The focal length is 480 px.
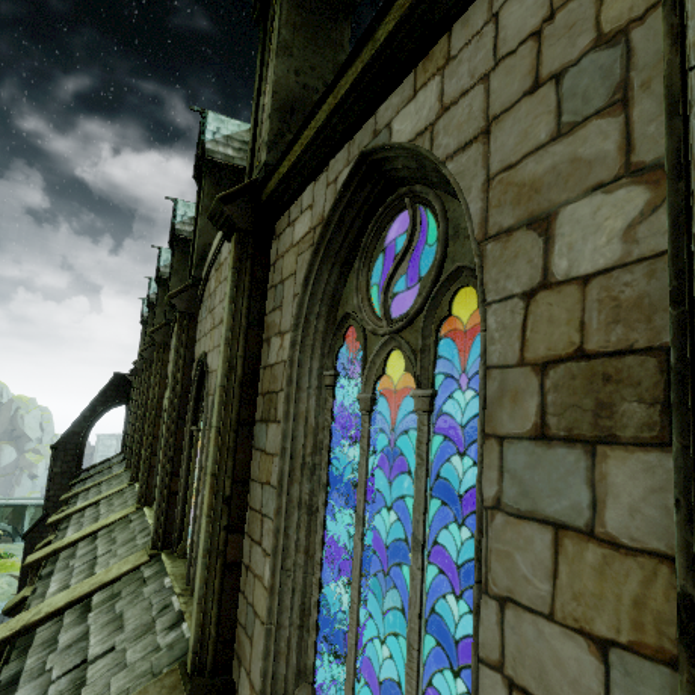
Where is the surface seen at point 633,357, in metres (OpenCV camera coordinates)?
(1.10, 0.04, 1.90)

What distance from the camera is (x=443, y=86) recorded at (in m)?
3.40

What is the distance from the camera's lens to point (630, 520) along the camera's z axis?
182 centimetres

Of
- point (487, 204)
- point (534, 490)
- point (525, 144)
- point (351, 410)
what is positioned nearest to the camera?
point (534, 490)

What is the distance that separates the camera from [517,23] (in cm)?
278

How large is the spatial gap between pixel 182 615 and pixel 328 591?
12.5 feet

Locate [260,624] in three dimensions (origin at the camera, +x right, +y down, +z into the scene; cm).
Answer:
(-96, 305, 520)

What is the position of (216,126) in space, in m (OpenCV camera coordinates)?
(-3.51, -5.89, 12.95)

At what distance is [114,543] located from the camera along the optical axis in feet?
44.0

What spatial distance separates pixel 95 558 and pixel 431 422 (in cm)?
1276

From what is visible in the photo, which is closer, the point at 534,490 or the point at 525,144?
the point at 534,490

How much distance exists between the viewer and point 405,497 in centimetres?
3077

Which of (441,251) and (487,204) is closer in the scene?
(487,204)

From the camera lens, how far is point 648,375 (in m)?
1.84

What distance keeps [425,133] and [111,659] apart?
27.6 feet

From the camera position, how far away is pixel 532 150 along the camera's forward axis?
8.31 feet

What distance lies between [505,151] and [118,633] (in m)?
9.17

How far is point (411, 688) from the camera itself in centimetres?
341

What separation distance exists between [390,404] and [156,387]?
13155 mm

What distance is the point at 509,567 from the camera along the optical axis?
7.50ft

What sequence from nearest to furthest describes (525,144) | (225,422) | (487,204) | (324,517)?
(525,144), (487,204), (324,517), (225,422)

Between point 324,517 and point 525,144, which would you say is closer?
point 525,144

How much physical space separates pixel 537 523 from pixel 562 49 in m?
2.28
